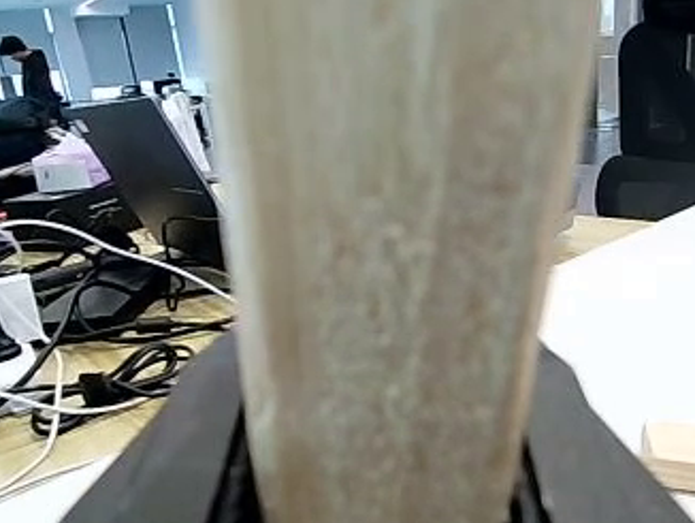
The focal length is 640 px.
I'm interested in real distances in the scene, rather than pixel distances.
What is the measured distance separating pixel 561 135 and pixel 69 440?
1.714 feet

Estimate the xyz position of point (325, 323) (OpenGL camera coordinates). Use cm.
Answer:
(-0.2, -0.5, -5.3)

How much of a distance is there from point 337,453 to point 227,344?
27mm

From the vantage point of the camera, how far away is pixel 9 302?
0.627 m

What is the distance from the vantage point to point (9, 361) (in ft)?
1.977

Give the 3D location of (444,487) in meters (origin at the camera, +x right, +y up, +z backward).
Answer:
(0.009, -0.020, -0.056)

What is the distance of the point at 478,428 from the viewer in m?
0.055

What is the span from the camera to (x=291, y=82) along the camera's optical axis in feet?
0.151

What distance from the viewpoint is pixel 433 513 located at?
5.7 cm

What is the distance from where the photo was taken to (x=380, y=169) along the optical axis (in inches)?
1.90

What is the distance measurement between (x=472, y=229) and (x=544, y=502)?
0.026 metres

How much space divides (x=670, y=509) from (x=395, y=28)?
1.88 inches

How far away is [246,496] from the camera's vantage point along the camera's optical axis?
60mm

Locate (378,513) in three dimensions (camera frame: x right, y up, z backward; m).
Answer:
(0.003, -0.023, -0.058)

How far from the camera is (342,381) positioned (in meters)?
0.054

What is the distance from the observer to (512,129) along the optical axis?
0.153ft
